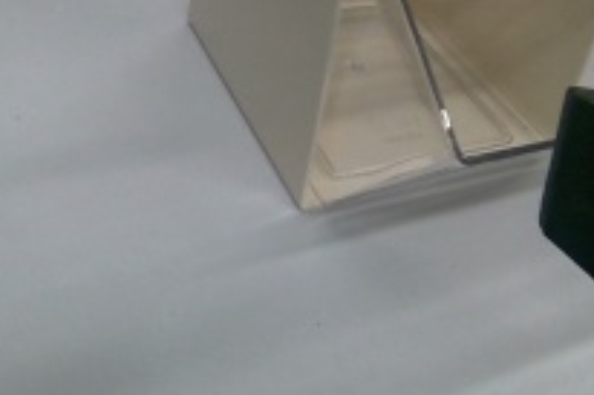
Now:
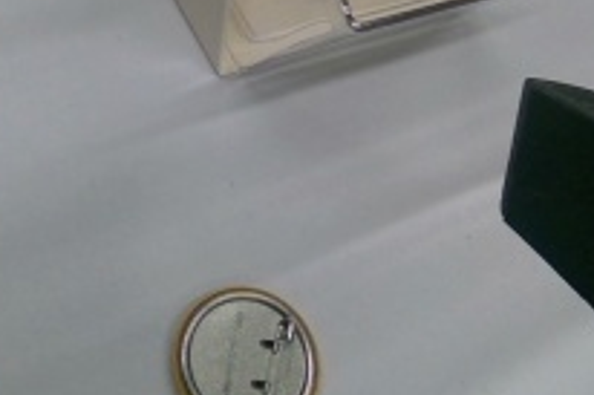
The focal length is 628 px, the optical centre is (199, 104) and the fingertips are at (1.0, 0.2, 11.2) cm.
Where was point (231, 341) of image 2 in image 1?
out of view
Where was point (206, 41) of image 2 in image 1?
[287, 175]
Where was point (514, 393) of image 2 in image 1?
out of view
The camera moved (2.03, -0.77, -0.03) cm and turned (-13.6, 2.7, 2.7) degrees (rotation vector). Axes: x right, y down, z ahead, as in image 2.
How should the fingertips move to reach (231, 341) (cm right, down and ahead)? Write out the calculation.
In image 1: out of view, so can't triangulate
Estimated depth ≈ 19.0 cm
Right of the camera = (x - centre x) * depth / focal length = (231 - 199) * 19.0 / 628 = 1.0 cm
Down from the camera = (y - centre y) * depth / focal length = (341 - 104) * 19.0 / 628 = 7.2 cm
Offset = (right, down, depth) - fingertips = (1.0, 7.2, 19.0) - (1.0, 0.2, 11.2) = (0.0, 7.0, 7.8) cm
Between the fingers? no
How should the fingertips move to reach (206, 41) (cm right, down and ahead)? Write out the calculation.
In image 1: (287, 175)
Lens distortion: small
With the camera's turn undone = (287, 175) rotated by (13.6, -2.7, -2.7) degrees = (257, 22)
Disparity in x = 257 - 206 = 51 px
Pixels from centre = 257 - 199 = 58 px
Depth = (focal length * move right - pixels from centre * move ahead) / disparity = (628 * 2.03 - 58 * (-0.03)) / 51 = (1274.84 - (-1.74)) / 51 = 1276.58 / 51 = 25.0 cm
Right of the camera = (x - centre x) * depth / focal length = (206 - 199) * 25.0 / 628 = 0.3 cm
Down from the camera = (y - centre y) * depth / focal length = (41 - 104) * 25.0 / 628 = -2.5 cm
Offset = (right, down, depth) - fingertips = (0.3, -2.5, 25.0) - (1.0, 0.2, 11.2) = (-0.7, -2.7, 13.8) cm
Between the fingers? no
